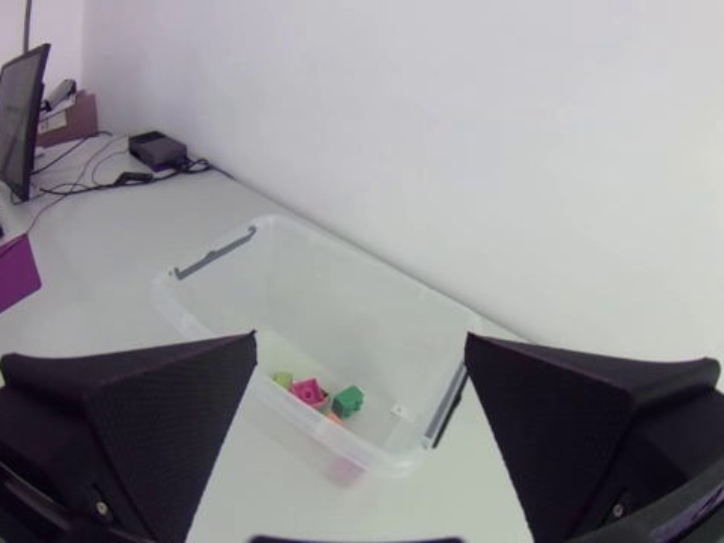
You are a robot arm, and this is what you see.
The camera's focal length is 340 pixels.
In this photo, does the container located at <347, 302> lie less than 300 millimetres from the point the shot was taken from? Answer yes or no. Answer: No.
In this photo, does pixel <358, 315> lie less than 800 millimetres from the point the shot was taken from? Answer yes or no. Answer: Yes.
In this photo, does pixel <103, 418> lie less than 90 millimetres from the point the shot was taken from? Answer yes or no. Answer: Yes.
